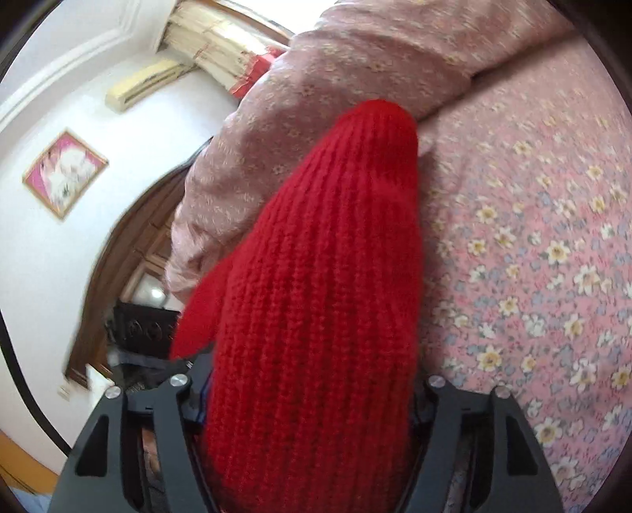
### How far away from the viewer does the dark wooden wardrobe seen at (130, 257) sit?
125 cm

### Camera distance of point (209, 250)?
40 cm

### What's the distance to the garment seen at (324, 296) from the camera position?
7 cm

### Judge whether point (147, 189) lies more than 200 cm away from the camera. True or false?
false

